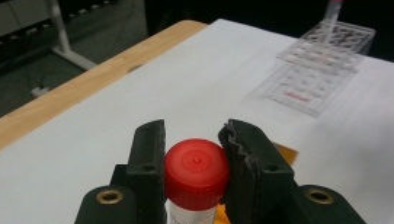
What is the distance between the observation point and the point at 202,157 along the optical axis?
0.09m

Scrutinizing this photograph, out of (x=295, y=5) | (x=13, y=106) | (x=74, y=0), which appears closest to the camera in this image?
(x=295, y=5)

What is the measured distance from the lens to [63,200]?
1.103 feet

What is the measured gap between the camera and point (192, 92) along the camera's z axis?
510 millimetres

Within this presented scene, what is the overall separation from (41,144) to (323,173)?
35.9cm

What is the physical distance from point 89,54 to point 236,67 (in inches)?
60.60

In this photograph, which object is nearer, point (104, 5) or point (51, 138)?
point (51, 138)

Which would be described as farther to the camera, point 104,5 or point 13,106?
point 104,5

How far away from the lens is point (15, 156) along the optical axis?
0.39 metres

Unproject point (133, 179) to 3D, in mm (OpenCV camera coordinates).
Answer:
(-15, 16, 73)

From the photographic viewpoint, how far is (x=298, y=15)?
3.796ft

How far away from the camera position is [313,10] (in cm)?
110.8

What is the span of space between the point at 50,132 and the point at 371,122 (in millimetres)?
445

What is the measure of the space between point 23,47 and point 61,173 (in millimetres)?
1954

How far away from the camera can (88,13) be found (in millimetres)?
2443

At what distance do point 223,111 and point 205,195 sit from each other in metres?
0.39

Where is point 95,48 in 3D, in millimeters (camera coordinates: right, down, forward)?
(-644, -397, 1970)

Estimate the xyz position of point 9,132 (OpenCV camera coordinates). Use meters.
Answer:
(-0.284, 0.031, 0.449)

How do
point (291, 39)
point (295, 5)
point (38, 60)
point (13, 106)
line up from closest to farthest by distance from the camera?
1. point (291, 39)
2. point (295, 5)
3. point (13, 106)
4. point (38, 60)

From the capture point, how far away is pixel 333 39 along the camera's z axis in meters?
0.50

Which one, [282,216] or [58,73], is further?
[58,73]

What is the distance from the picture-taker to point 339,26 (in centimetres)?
53.1

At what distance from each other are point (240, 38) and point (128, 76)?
0.827 feet
